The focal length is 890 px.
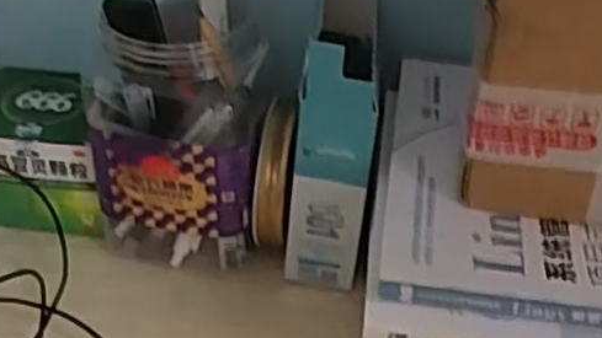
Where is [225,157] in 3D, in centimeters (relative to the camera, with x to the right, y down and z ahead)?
(-4.1, -0.6, 47.6)

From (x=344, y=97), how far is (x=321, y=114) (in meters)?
0.017

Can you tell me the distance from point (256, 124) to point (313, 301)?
0.108 m

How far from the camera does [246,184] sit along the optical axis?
0.492 m

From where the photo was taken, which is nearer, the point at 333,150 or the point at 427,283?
the point at 427,283

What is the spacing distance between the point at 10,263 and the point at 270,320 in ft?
0.571

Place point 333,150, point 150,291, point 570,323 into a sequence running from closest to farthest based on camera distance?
point 570,323, point 333,150, point 150,291

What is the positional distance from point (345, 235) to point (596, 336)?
5.90 inches

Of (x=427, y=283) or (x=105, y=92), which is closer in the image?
(x=427, y=283)

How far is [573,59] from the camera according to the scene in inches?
14.69

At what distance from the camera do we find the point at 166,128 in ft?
1.677

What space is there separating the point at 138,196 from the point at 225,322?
8.8cm

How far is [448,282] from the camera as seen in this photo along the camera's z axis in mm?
392

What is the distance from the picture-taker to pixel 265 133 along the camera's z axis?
49.8 centimetres

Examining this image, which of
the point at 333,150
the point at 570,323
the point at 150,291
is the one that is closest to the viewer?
the point at 570,323

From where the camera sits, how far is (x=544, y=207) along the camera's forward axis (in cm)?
42.6

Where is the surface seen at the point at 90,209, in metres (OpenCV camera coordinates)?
(-0.129, 0.025, 0.536)

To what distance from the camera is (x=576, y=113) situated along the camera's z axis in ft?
1.280

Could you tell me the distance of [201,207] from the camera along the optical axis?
49.6cm

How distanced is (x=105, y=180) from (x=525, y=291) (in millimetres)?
243

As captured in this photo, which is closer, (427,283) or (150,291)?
(427,283)

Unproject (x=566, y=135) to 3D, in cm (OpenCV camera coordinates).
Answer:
(11.6, -1.4, 39.9)

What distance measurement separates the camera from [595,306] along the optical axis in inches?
15.24
